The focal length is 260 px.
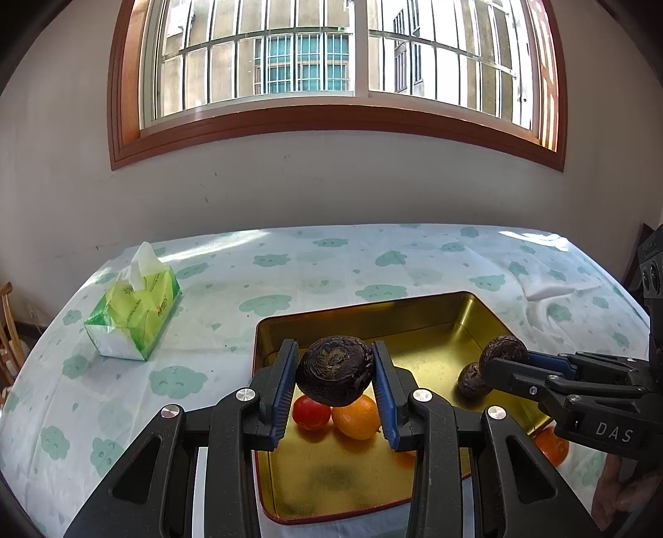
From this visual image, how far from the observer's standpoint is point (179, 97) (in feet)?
1.947

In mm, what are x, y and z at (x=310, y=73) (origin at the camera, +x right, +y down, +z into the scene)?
(-72, -669, 620)

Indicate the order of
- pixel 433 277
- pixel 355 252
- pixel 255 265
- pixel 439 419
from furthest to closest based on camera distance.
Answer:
pixel 355 252, pixel 255 265, pixel 433 277, pixel 439 419

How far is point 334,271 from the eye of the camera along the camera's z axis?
15.66 inches

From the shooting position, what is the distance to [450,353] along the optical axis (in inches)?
9.88

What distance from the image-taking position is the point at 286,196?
0.627 meters

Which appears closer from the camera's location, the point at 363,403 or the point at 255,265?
the point at 363,403

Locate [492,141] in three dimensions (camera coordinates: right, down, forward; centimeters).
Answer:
(46.7, -40.7, 55.6)

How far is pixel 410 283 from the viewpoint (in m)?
0.371

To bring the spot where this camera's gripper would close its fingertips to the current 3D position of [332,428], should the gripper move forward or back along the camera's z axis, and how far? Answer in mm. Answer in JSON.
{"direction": "forward", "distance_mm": 54}

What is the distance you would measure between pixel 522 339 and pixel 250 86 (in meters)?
0.957

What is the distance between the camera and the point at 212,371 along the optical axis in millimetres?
230

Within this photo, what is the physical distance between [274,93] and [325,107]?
222 mm

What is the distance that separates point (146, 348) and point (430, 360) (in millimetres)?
319

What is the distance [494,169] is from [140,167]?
1046 millimetres

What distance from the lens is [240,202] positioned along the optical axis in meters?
0.621

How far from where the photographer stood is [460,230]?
0.561 m

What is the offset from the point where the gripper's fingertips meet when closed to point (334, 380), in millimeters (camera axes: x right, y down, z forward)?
(1, 7, -31)

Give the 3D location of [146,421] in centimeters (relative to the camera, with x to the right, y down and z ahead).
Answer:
(-17.6, 13.4, 16.6)

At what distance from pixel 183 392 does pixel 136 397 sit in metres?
0.060

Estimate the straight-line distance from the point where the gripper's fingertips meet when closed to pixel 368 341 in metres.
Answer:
0.148

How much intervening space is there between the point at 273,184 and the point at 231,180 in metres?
0.115

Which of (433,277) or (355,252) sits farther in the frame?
(355,252)

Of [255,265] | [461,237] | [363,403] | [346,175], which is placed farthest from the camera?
[346,175]

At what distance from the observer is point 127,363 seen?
0.220m

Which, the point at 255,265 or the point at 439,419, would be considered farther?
the point at 255,265

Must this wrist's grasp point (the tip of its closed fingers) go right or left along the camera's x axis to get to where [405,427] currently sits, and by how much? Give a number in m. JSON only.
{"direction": "right", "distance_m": 0.023}
